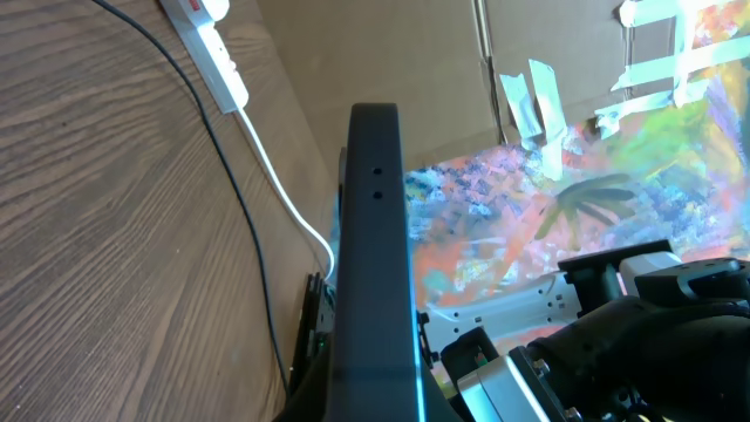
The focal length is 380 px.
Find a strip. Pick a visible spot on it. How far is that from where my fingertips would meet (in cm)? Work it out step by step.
Where the fingertips would meet: at (372, 346), depth ~ 9.5 cm
Strip: at (513, 82), depth ~ 88.5 cm
Ahead = object depth - fingertip depth = 88.5 - 9.5 = 79.0 cm
Right of the fingertips ~ 32.2 cm
Down from the fingertips ~ -33.5 cm
Total distance = sqrt(ahead**2 + right**2 + down**2) = sqrt(79.0**2 + 32.2**2 + (-33.5)**2) = 91.7 cm
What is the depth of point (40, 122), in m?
0.24
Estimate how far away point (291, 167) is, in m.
0.70
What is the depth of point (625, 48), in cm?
85.5
